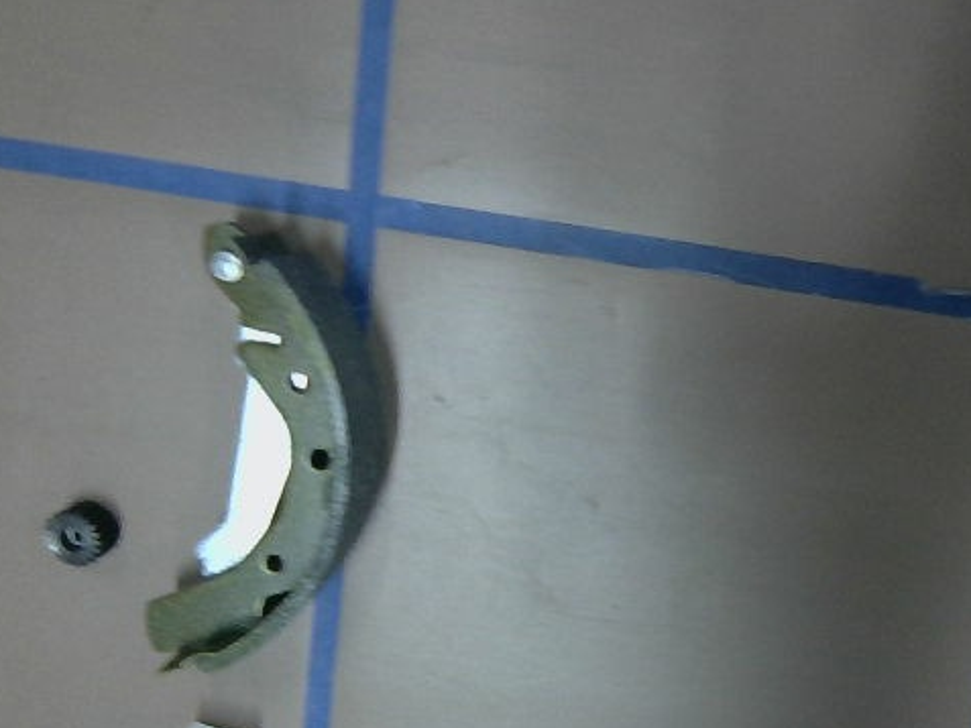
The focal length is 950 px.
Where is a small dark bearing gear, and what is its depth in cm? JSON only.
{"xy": [82, 531], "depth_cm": 33.9}
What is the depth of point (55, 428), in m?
0.34
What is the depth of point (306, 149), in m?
0.29
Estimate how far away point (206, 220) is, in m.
0.30
